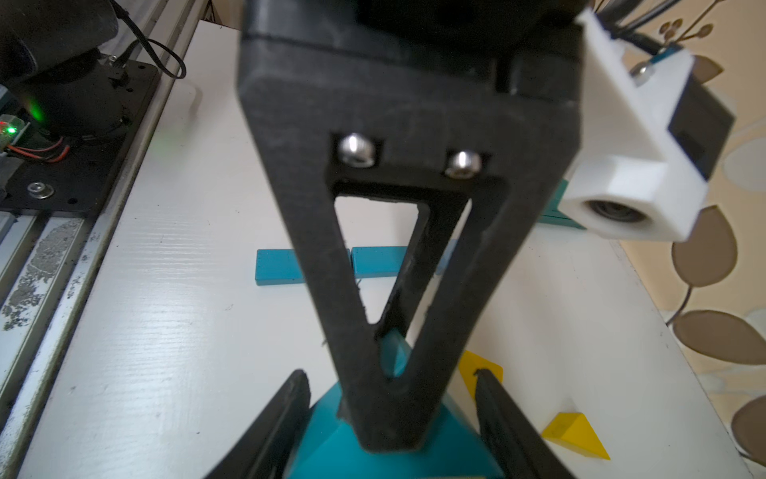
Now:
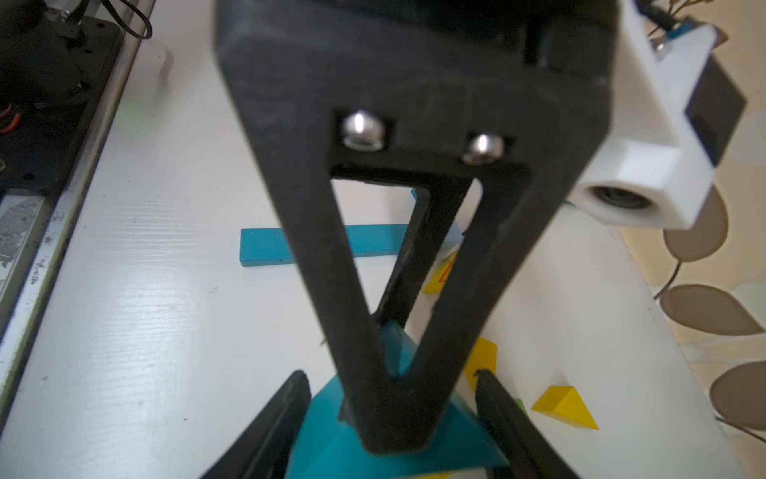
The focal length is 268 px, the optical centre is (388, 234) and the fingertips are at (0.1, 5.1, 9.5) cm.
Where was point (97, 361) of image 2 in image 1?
[120, 372]
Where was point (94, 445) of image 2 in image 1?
[114, 455]
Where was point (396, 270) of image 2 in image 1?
[398, 281]
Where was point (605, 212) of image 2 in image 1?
[602, 226]
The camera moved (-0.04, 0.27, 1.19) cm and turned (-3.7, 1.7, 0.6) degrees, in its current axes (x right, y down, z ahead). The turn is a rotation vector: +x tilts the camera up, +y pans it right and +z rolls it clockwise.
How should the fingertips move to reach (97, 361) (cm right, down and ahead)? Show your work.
Same point in image 1: (120, 372)
Lens distortion: small
Without the rotation = (120, 372) rotated by (3.7, -1.7, -0.6) degrees = (114, 357)
Shift in x = 114 − 97 = 17 px
Pixels from centre = 114 − 388 = -274 px
Depth = (focal length × move right − pixels from centre × move ahead) / shift = (268 × (-0.04) − (-274) × 1.19) / 17 = (-10.72 − (-326.06)) / 17 = 315.34 / 17 = 18.5 cm
Right of the camera ≈ -20.2 cm
Down from the camera ≈ 8.1 cm
From the fingertips = (right, down, depth) − fingertips = (-20.2, 8.1, 18.5) − (0.1, 5.1, 9.5) = (-20.3, 3.0, 9.0) cm
Would closing now pinch that exact spot? no
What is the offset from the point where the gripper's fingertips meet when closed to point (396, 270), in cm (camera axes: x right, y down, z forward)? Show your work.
Same point in image 1: (398, 281)
Lens distortion: small
Without the rotation = (398, 281) rotated by (3.7, -1.7, -0.6) degrees = (390, 263)
Shift in y = 263 − 270 = -7 px, too small to triangulate
Depth ≈ 10.2 cm
Right of the camera ≈ 0.3 cm
Down from the camera ≈ 1.2 cm
From the fingertips = (right, down, depth) − fingertips = (0.3, 1.2, 10.2) − (0.1, 5.1, 9.5) = (0.2, -3.9, 0.7) cm
Would closing now pinch that exact spot? no
